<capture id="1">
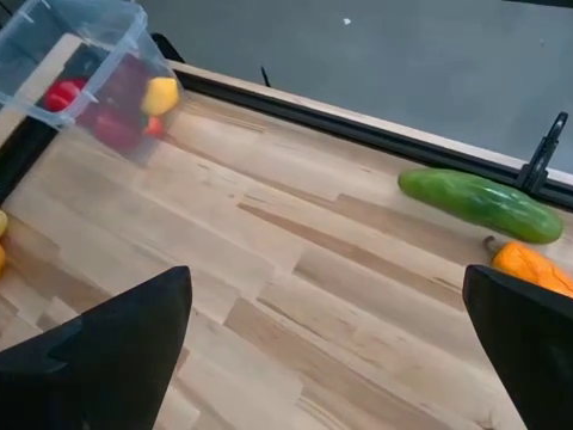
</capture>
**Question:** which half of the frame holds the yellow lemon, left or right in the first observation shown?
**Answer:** Left

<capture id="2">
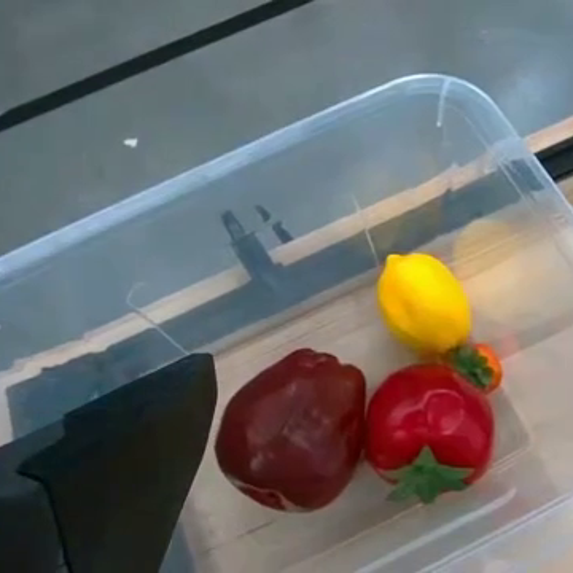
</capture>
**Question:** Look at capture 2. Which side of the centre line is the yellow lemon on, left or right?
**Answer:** Right

